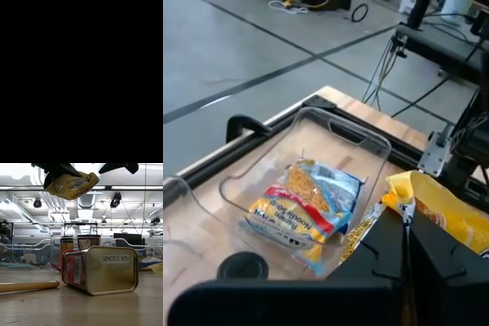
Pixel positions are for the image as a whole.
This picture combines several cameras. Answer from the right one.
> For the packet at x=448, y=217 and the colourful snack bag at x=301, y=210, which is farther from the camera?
The colourful snack bag, it's more distant.
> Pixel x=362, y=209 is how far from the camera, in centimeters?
51 centimeters from the camera.
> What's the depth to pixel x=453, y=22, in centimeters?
112 centimeters from the camera.
